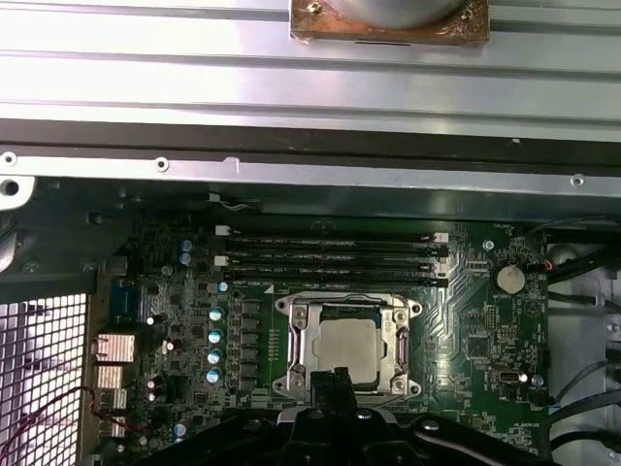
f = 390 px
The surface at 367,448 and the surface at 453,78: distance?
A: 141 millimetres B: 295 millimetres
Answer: B: 295 millimetres
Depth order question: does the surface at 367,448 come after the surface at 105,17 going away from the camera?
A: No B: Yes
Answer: A: No
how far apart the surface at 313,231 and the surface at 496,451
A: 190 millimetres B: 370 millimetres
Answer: A: 190 millimetres
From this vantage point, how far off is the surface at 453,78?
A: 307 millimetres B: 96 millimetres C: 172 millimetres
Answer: A: 307 millimetres
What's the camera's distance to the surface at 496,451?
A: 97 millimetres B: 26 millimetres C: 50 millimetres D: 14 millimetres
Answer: A: 97 millimetres
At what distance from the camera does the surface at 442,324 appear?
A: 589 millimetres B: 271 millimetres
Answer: B: 271 millimetres
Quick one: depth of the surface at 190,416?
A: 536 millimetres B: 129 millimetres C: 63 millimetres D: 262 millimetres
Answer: D: 262 millimetres
